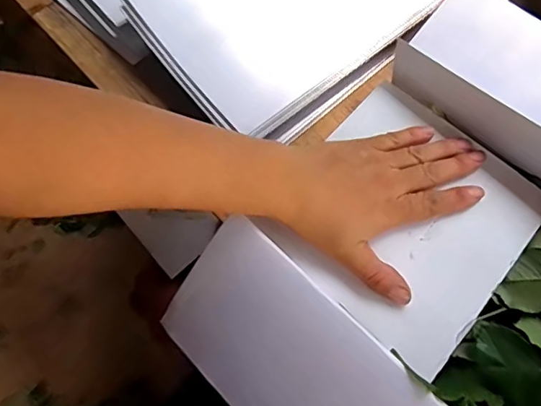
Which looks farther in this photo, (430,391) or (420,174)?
(420,174)

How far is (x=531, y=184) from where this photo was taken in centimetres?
35.8

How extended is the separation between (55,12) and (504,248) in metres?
0.56

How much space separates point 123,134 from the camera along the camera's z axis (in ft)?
0.91

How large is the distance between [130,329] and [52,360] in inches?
7.41

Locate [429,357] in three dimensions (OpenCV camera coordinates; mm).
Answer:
(100, 94, 324)

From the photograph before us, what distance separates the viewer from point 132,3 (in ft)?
1.77

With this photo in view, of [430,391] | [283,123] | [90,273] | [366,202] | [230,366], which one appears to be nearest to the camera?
[430,391]

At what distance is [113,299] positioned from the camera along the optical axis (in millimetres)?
1338

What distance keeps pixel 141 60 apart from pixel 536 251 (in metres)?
0.45

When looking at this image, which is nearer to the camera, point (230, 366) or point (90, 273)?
point (230, 366)

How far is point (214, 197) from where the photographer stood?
12.00 inches

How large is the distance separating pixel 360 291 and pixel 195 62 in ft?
1.07

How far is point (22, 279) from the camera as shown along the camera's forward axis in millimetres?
1422

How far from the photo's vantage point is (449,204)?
34.6 cm

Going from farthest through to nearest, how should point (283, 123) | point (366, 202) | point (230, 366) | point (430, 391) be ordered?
1. point (283, 123)
2. point (230, 366)
3. point (366, 202)
4. point (430, 391)

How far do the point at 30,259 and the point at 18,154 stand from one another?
4.249ft

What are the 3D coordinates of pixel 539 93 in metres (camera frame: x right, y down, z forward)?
(0.195, -0.079, 0.344)

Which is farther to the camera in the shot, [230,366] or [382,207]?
[230,366]

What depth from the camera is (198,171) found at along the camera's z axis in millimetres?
292

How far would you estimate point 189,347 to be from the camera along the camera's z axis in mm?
379

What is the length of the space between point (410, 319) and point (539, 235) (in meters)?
0.11

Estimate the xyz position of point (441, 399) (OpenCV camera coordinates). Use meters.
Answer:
(0.097, 0.108, 0.295)
